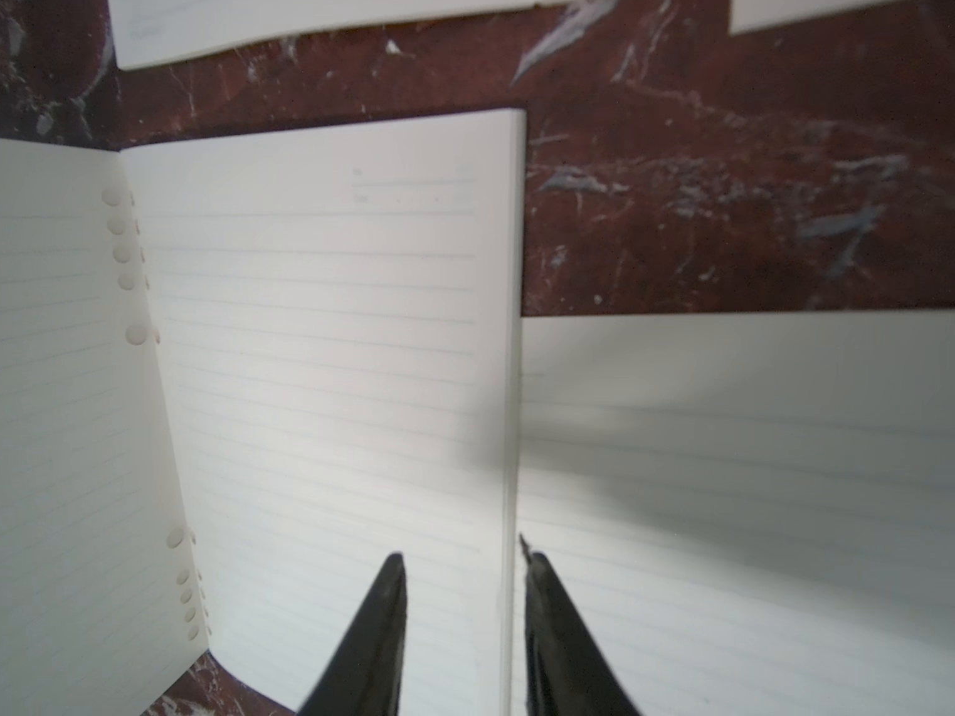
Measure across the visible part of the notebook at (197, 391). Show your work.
True size ≈ 21.6 cm
Opposite edges: (197, 141), (197, 657)
Size in the image = 657 − 141 = 516 px
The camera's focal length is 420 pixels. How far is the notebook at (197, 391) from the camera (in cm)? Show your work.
Distance = focal length × true size / size in the image = 420 × 21.6 / 516 = 17.6 cm
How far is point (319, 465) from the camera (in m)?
0.15
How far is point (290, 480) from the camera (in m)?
0.16
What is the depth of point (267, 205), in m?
0.13
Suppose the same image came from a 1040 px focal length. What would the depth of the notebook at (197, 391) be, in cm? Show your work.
Distance = focal length × true size / size in the image = 1040 × 21.6 / 516 = 43.5 cm
